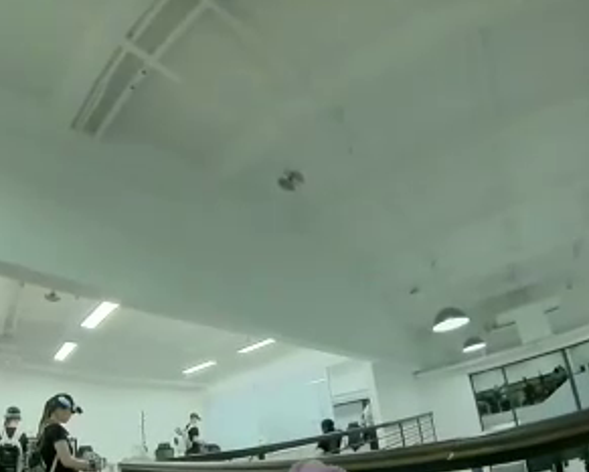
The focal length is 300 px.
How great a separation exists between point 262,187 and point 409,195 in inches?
61.37

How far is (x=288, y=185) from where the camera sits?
236.3 cm

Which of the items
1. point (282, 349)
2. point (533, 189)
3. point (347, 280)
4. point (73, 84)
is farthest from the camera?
point (282, 349)

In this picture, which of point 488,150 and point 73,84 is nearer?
point 73,84

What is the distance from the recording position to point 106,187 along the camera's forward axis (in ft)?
7.864

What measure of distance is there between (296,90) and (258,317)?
2.132m

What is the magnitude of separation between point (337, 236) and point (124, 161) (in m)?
2.353

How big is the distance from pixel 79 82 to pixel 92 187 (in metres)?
0.796

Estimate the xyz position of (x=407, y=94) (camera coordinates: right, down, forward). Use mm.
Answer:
(916, -1232, 2523)

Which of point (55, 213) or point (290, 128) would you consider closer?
point (55, 213)

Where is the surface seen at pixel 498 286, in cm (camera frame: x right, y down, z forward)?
(337.8, 67.3, 443.3)

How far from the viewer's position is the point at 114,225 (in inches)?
92.32

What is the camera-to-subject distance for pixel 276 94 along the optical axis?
2523mm

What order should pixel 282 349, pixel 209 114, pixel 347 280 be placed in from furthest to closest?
1. pixel 282 349
2. pixel 347 280
3. pixel 209 114

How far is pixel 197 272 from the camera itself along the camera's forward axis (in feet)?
9.084

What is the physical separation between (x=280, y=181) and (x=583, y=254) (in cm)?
491.2

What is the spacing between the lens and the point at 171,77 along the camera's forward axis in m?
2.298

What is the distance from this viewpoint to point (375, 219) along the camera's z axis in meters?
3.514

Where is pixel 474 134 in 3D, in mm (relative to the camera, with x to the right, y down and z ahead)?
(1666, -1046, 2724)

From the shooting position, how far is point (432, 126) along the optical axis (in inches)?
107.00

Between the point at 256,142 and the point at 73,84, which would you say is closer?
the point at 73,84

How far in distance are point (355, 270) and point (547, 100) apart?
298.3cm

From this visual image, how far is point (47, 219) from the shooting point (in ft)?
6.477
